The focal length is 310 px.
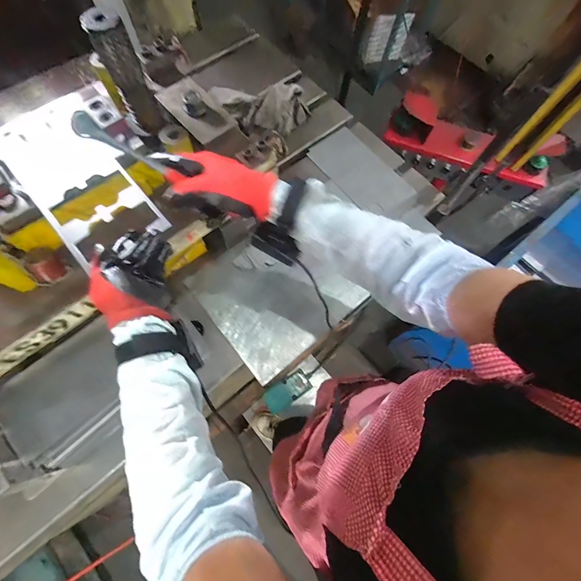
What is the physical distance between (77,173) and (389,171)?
0.62 meters

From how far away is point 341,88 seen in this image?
5.287 ft

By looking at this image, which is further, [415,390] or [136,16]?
[136,16]

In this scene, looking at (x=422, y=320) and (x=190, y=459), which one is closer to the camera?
(x=190, y=459)

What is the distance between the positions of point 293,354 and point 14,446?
1.430 ft

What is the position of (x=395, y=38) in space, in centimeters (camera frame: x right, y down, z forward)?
(66.4, -159.8, 194.7)

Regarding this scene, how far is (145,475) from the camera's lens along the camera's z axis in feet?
0.91

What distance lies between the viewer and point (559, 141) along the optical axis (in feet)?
3.58

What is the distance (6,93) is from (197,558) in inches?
58.73

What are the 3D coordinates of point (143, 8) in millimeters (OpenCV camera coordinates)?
(-361, -692, 753)

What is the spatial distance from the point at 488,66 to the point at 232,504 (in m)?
2.94

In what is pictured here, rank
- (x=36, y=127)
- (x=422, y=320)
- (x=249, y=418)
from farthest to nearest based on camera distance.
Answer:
(x=249, y=418), (x=36, y=127), (x=422, y=320)

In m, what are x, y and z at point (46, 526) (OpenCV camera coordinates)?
(-0.407, 0.394, 0.512)

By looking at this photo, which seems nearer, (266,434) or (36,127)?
(36,127)

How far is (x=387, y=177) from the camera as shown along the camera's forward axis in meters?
0.72

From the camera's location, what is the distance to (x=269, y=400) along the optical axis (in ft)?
4.14

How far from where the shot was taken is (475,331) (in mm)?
288

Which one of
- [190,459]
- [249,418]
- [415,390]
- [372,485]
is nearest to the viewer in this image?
[372,485]

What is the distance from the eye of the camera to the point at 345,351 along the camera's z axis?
142.9cm

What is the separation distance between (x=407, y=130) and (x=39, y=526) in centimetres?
139.6

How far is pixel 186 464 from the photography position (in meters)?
0.28

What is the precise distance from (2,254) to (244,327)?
369mm

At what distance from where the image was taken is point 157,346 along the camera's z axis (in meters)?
0.35
